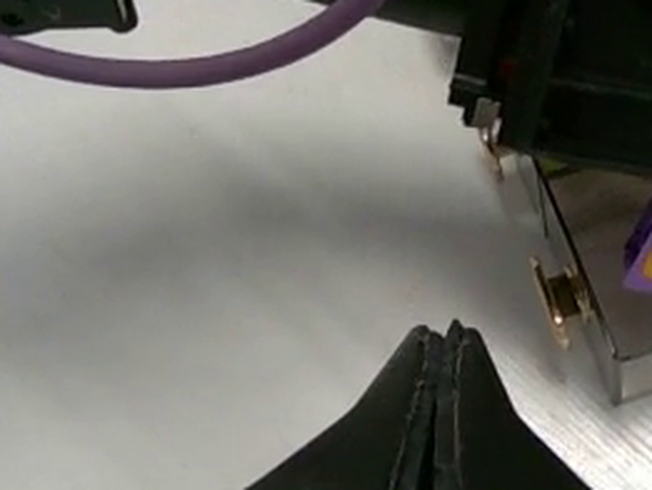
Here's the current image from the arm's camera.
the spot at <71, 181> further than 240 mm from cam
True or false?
True

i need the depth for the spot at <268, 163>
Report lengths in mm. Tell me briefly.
It's 475 mm away.

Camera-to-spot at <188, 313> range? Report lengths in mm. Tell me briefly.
Its depth is about 453 mm.

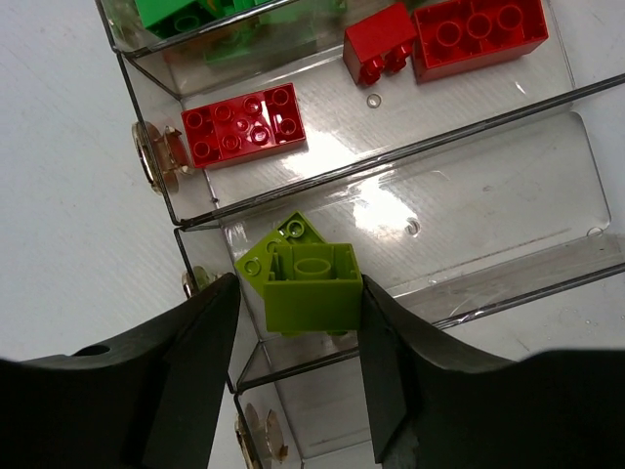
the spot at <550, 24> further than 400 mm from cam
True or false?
False

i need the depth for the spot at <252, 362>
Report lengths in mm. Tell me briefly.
It's 200 mm away.

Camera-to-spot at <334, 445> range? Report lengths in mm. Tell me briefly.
Its depth is about 238 mm.

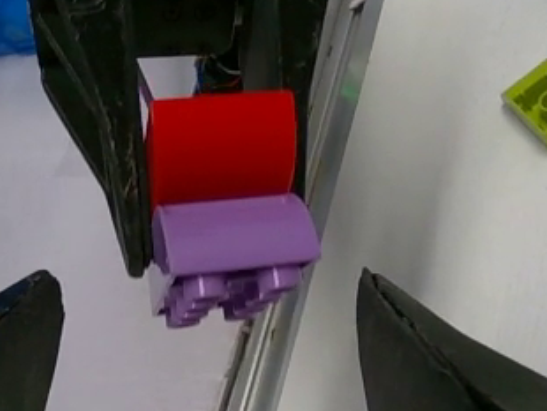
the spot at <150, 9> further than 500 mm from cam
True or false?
False

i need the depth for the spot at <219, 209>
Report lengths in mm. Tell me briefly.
It's 150 mm away.

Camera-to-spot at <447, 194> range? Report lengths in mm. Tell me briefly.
Its depth is about 408 mm.

